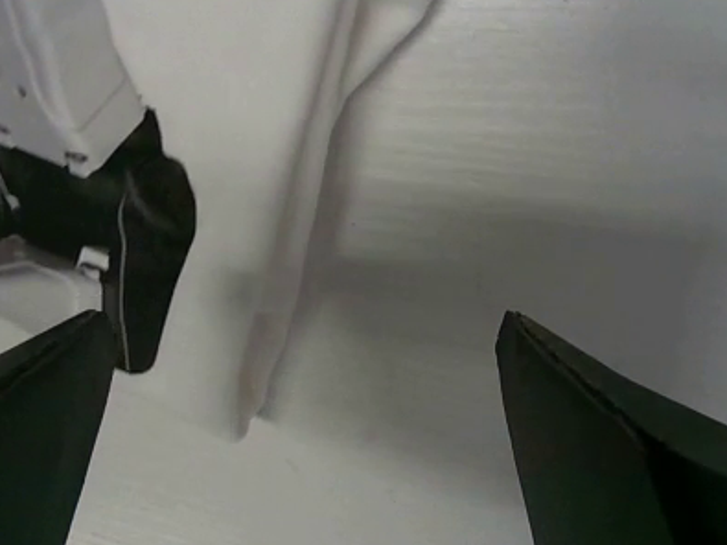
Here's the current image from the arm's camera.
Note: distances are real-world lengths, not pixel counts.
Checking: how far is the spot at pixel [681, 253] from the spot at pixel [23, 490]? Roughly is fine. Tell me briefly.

Around 15 centimetres.

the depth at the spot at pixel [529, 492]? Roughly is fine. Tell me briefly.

It's 13 centimetres away.

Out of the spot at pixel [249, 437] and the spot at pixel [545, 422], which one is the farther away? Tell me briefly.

Farther: the spot at pixel [249, 437]

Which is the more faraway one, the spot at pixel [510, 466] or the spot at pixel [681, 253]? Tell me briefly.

The spot at pixel [510, 466], by depth.

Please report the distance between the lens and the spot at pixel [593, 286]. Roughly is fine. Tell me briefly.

I'd say 19 centimetres.

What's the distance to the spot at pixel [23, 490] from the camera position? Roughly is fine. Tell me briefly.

Roughly 11 centimetres.

